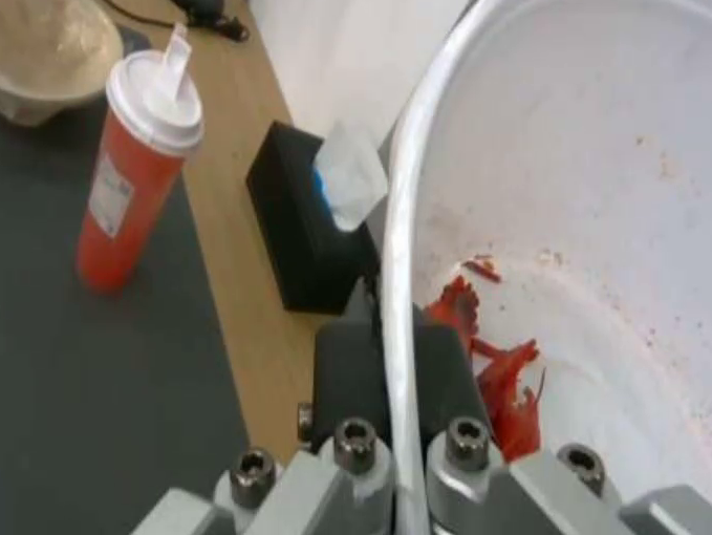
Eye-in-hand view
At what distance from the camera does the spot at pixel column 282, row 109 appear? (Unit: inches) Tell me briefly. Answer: Roughly 39.8 in.
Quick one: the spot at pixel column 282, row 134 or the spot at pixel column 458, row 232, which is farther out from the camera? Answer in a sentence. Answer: The spot at pixel column 282, row 134 is the more distant one.
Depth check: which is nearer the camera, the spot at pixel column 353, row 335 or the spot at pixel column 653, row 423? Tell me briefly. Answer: Should be the spot at pixel column 353, row 335.
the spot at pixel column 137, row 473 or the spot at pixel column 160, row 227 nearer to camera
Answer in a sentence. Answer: The spot at pixel column 137, row 473 is nearer the lens.
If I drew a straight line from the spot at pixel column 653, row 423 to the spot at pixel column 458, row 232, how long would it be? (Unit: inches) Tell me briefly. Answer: Around 3.8 in, point to point.
